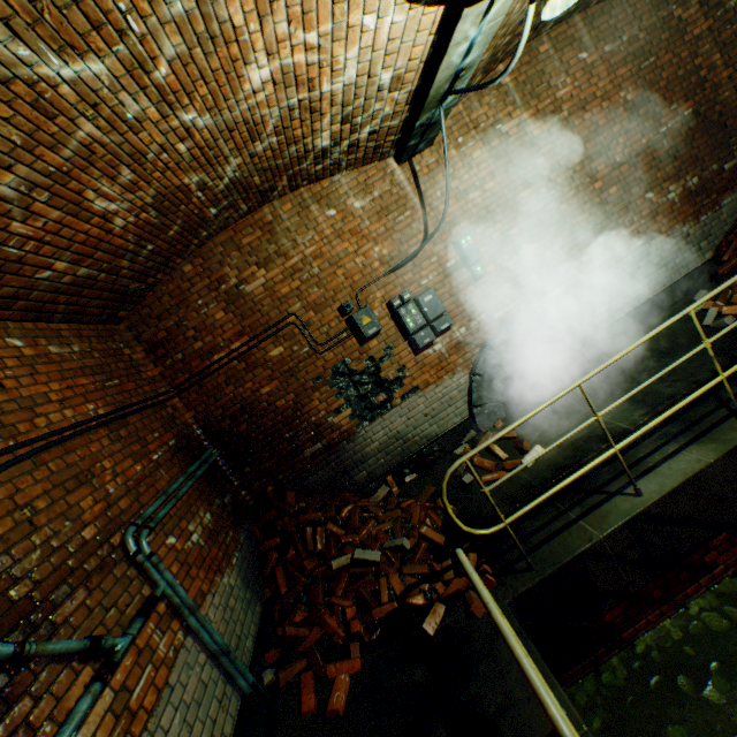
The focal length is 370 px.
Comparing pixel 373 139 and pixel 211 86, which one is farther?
pixel 373 139

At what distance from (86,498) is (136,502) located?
19.7 inches

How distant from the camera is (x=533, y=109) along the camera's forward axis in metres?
5.23

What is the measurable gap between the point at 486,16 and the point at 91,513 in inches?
194

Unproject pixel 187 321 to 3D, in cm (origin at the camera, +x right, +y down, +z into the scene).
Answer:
(-246, -63, 500)

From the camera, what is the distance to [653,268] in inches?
223

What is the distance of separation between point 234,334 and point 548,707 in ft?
15.8

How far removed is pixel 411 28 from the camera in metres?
2.82

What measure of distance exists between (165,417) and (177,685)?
2831 mm

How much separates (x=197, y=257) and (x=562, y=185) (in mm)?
5275

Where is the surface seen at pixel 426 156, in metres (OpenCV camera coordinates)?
(0.81, -2.96, 5.13)

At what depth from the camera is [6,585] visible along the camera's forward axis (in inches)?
81.7

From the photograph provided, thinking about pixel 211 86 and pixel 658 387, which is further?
pixel 658 387

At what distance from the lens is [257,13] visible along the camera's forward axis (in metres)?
2.22

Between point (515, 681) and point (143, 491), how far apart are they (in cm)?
351

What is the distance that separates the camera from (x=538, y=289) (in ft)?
18.0

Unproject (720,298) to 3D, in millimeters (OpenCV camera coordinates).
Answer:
(4986, -987, 5223)

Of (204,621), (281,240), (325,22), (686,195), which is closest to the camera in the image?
(325,22)

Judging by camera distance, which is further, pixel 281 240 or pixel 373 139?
pixel 281 240

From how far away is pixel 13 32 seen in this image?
166cm

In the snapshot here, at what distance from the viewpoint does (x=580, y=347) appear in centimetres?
548

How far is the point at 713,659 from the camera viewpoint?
3730 mm

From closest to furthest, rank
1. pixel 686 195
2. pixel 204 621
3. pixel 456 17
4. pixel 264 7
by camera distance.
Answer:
1. pixel 264 7
2. pixel 456 17
3. pixel 204 621
4. pixel 686 195
